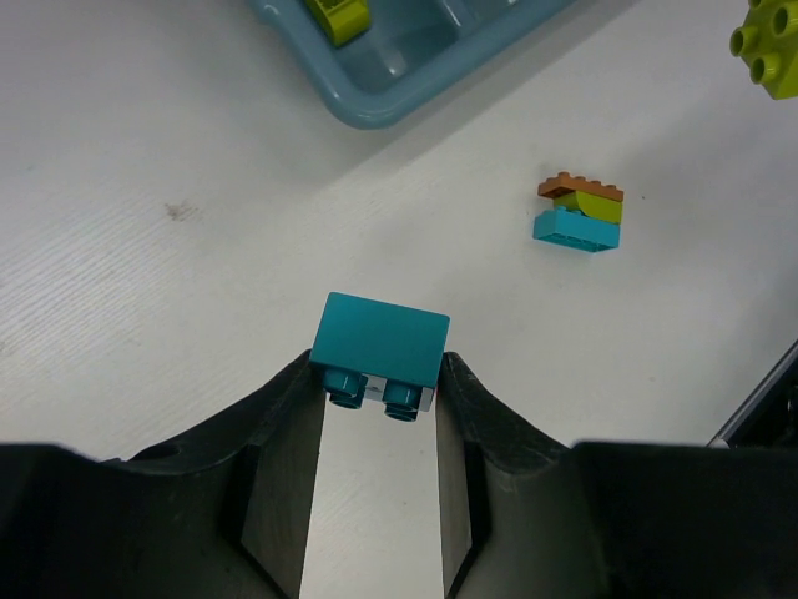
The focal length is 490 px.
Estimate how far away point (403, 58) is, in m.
0.372
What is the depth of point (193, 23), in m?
0.333
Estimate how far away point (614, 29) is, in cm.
44.6
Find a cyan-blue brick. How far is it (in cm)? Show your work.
Location: (380, 335)
Edges: (313, 344), (438, 370)
Apparent span = √((438 − 313)² + (370 − 344)²) = 128 px
Actual span ≈ 3.1 cm
Depth = focal length × actual span ÷ apparent span = 490 × 3.1 ÷ 128 = 11.9 cm
